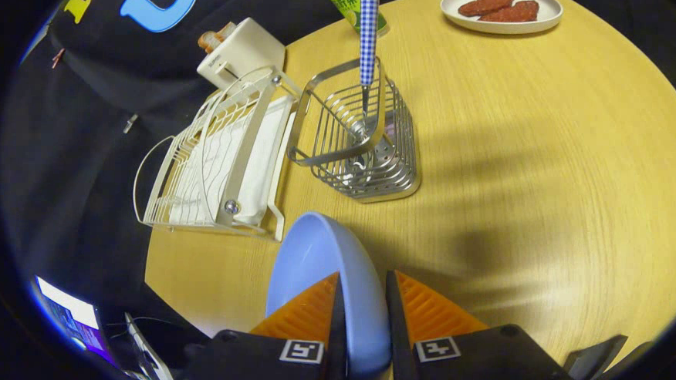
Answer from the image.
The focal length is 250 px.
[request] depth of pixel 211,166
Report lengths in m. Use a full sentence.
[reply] Pixel 211,166 is at a depth of 0.476 metres.
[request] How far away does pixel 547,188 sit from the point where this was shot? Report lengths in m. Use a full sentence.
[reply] The scene depth at pixel 547,188 is 0.151 metres.
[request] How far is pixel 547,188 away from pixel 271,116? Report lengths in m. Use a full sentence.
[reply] As the crow flies, pixel 547,188 to pixel 271,116 is 0.418 metres.
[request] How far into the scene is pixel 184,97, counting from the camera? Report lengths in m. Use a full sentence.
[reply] Pixel 184,97 appears at a camera distance of 0.880 metres.
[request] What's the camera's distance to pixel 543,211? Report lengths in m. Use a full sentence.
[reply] The image puts pixel 543,211 at a depth of 0.148 metres.
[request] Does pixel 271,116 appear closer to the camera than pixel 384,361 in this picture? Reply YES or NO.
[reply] NO
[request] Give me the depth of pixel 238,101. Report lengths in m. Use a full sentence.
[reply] The camera sees pixel 238,101 at a depth of 0.400 metres.
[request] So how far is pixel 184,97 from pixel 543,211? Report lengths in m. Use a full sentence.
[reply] The real-world distance between pixel 184,97 and pixel 543,211 is approximately 1.208 metres.
